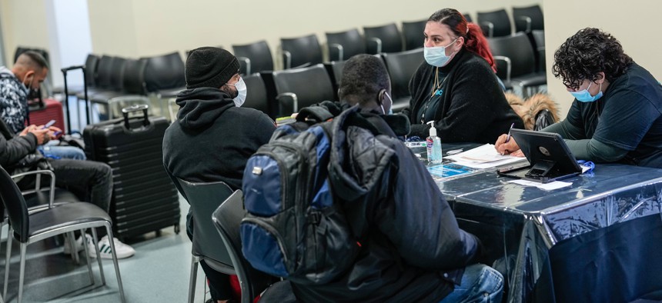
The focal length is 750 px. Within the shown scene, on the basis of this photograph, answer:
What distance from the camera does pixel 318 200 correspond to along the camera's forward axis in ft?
6.15

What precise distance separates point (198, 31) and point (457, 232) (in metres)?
6.45

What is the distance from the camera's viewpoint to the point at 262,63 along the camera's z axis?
791 centimetres

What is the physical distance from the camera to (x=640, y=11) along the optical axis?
3465 mm

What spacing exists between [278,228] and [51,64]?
922cm

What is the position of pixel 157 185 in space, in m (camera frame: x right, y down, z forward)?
(-0.99, 0.20, 4.29)

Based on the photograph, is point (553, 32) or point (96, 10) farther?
point (96, 10)

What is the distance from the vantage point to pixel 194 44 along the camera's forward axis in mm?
8023

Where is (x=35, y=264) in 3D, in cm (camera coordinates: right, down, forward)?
(-161, 62, 411)

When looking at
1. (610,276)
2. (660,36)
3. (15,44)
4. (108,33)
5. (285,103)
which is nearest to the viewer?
(610,276)

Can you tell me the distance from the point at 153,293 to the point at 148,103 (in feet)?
13.2

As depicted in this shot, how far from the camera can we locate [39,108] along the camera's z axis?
5.98 metres

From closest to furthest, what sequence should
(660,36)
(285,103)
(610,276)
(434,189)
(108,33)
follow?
(434,189), (610,276), (660,36), (285,103), (108,33)

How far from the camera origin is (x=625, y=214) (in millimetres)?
2277

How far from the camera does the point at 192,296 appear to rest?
2.85m

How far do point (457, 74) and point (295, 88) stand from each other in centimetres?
282

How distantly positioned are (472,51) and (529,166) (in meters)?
0.87

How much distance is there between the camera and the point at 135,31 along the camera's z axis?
25.2ft

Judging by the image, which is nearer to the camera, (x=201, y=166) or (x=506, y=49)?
(x=201, y=166)

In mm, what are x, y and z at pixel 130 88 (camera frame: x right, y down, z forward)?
(-2000, -633, 7484)

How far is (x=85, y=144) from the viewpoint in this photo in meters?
4.26

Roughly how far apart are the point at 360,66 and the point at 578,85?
894 mm

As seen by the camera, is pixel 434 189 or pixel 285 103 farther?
pixel 285 103
